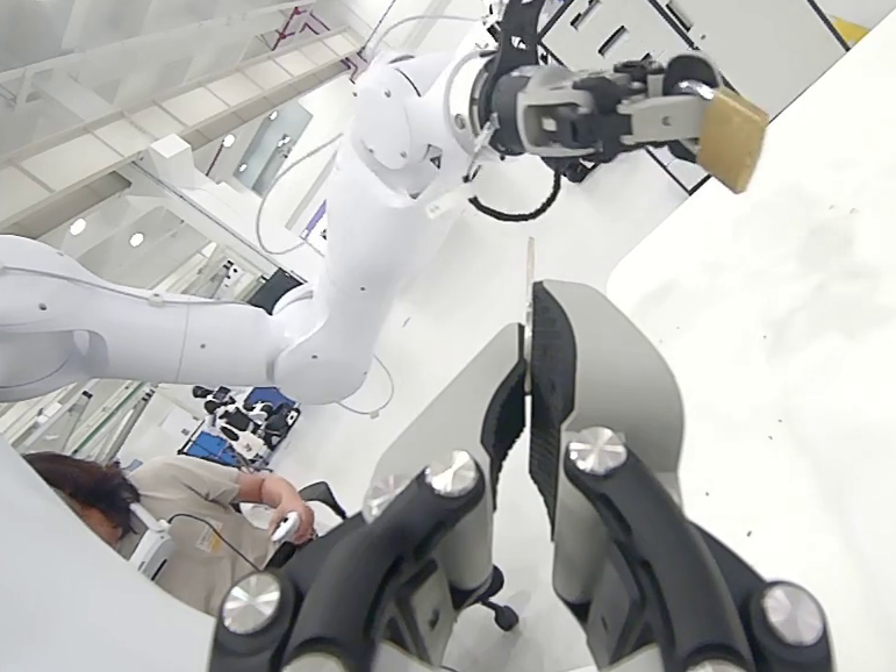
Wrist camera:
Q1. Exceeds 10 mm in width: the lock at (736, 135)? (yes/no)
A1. yes

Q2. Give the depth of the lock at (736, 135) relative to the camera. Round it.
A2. roughly 27 cm

